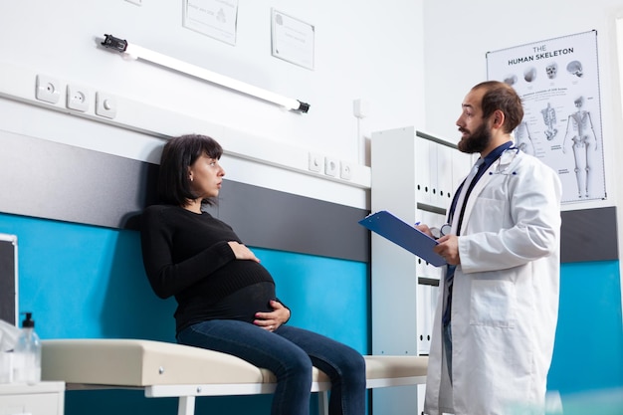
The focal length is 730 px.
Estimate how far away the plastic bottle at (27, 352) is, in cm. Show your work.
Endpoints: (28, 312), (28, 384)
Physical span ≈ 15.4 cm
Apparent span = 384 − 312 = 72 px
Distance = focal length × physical span / apparent span = 730 × 15.4 / 72 = 156.1 cm
